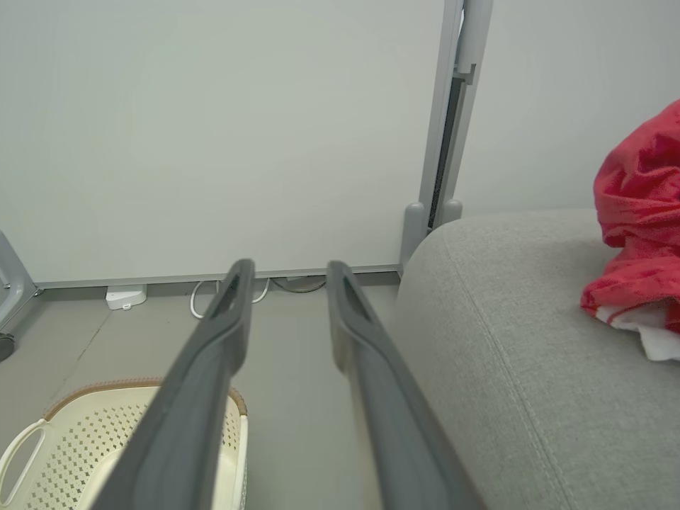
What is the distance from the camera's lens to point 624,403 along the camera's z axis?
248mm

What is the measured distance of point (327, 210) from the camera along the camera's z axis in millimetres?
739

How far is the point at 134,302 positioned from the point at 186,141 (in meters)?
0.45

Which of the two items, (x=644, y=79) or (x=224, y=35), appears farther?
(x=644, y=79)

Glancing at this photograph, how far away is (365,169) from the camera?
697 millimetres

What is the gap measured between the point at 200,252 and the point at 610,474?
0.74 meters

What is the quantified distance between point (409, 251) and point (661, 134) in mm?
558

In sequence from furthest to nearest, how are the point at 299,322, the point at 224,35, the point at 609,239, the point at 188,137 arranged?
the point at 299,322 → the point at 188,137 → the point at 224,35 → the point at 609,239

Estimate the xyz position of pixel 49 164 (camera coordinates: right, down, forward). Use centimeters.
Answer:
(-57.8, -18.1, 60.8)

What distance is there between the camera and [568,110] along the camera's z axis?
670mm

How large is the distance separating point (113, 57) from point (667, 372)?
30.88 inches

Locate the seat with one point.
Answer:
(515, 341)

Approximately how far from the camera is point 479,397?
0.988 feet

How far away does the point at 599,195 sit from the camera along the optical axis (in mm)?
311

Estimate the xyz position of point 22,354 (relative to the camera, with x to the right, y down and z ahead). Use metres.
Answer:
(-0.716, 0.227, 0.678)

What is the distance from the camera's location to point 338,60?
0.58m

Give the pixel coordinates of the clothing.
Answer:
(670, 205)

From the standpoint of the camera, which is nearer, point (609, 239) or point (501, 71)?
point (609, 239)

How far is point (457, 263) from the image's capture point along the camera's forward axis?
41.6 cm
